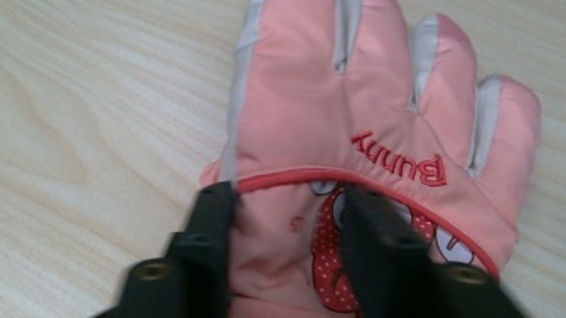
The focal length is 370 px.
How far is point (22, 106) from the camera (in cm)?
16.0
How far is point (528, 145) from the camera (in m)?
0.107
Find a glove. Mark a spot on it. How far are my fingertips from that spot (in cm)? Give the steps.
Where the fingertips would meet: at (279, 206), depth ≈ 11.2 cm
Glove: at (361, 108), depth ≈ 10.6 cm
Ahead = object depth − fingertip depth = 10.6 − 11.2 = -0.6 cm
Right of the fingertips ≈ 2.3 cm
Down from the fingertips ≈ -2.9 cm
Total distance = √(ahead² + right² + down²) = √((-0.6)² + 2.3² + (-2.9)²) = 3.7 cm
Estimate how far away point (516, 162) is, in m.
0.105
